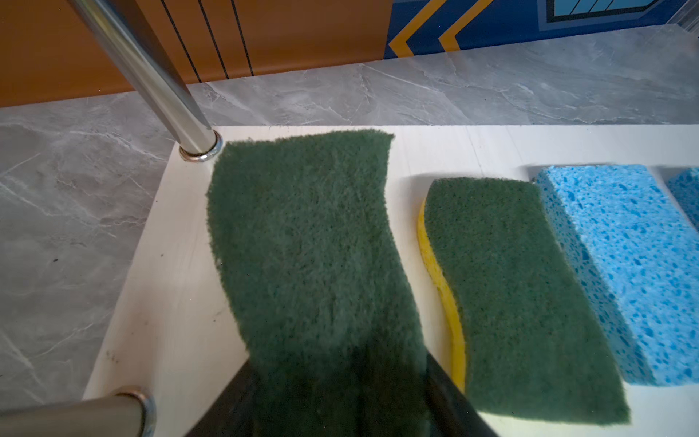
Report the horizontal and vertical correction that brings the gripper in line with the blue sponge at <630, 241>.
0.173 meters right, 0.009 meters up
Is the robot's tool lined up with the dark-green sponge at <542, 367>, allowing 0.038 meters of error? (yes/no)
no
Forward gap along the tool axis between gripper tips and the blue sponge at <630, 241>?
approx. 0.059 meters
